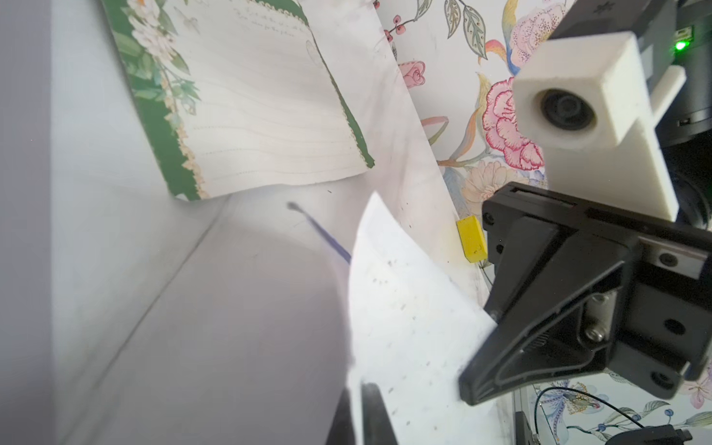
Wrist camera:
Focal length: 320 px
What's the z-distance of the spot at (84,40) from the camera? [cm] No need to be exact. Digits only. 10
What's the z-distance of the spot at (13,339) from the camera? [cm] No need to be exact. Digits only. 7
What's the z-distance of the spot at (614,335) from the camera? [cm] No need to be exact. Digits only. 14
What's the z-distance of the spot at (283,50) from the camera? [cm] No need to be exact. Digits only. 21
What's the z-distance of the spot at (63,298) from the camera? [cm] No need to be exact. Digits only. 8
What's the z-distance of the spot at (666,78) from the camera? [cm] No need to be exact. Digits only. 11
